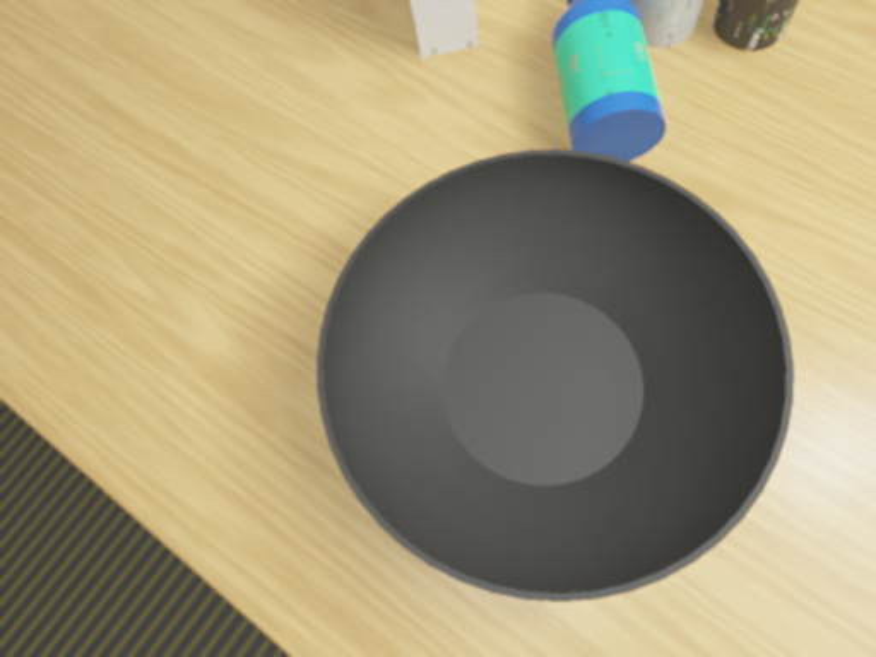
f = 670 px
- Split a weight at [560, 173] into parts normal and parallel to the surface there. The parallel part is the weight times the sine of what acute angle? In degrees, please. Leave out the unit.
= 69
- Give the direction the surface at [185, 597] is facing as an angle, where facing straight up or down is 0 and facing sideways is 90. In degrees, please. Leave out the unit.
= 0
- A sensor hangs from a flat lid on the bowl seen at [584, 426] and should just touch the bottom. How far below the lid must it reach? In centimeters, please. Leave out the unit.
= 7.6
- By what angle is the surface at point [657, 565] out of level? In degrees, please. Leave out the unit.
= 72
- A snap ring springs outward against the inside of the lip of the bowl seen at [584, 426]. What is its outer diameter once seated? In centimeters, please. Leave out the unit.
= 24.9
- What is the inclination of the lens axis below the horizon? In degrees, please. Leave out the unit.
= 69
